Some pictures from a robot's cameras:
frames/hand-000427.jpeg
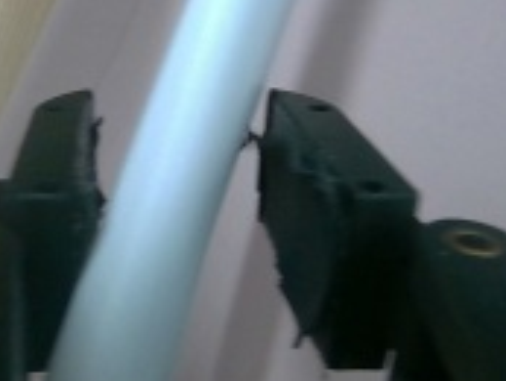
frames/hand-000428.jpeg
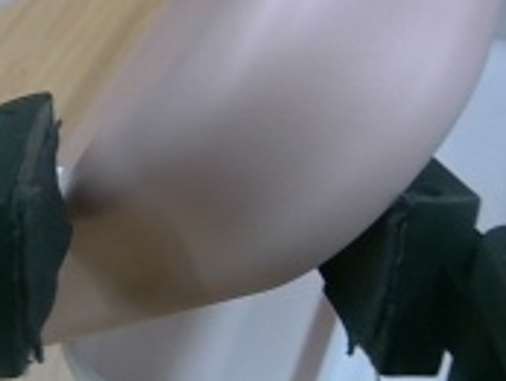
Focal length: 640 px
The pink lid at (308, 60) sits 7 cm from the camera.
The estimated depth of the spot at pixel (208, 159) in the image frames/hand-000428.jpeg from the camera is 8 cm.
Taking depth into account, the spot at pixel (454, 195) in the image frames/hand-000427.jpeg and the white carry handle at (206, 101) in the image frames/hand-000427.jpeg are 15 cm apart.
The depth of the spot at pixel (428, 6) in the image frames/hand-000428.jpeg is 8 cm.
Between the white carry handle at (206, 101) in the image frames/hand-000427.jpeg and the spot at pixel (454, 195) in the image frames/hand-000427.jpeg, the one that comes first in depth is the white carry handle at (206, 101) in the image frames/hand-000427.jpeg.
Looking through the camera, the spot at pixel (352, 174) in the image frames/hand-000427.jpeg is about 9 cm away.
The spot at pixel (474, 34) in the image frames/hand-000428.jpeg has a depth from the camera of 8 cm.
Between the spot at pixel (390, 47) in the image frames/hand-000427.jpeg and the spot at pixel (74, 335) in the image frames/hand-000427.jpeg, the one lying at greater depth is the spot at pixel (390, 47) in the image frames/hand-000427.jpeg.
